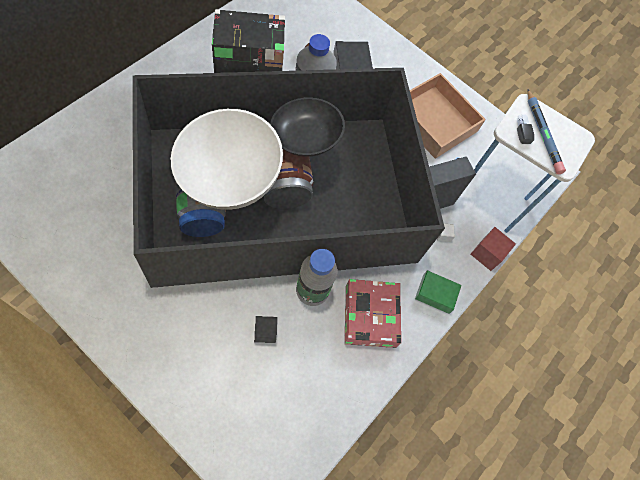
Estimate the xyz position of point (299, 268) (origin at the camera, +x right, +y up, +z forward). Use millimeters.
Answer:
(-28, -39, 738)

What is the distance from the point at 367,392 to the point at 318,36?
0.503 meters

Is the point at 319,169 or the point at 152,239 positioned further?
the point at 319,169

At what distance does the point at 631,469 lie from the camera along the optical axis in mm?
1377

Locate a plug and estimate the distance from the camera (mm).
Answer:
[525, 130], 676 mm

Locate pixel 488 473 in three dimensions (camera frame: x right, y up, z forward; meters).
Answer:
(0.419, -0.580, 1.331)

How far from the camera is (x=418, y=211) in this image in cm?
75.3

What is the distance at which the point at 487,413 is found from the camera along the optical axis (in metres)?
1.391

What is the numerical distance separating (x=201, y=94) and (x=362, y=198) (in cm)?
28.0

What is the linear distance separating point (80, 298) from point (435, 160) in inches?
22.30

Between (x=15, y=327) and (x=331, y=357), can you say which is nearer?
(x=331, y=357)

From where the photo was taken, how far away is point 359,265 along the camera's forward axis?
2.500 feet

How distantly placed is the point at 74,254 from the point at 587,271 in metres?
1.428

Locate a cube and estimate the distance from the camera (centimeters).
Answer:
(493,249), 76.8 centimeters

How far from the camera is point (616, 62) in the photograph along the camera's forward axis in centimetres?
196.9

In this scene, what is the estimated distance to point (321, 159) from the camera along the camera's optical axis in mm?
838

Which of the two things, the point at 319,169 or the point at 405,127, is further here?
the point at 319,169

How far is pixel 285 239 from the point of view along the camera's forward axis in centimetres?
64.7

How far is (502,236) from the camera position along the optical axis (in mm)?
779
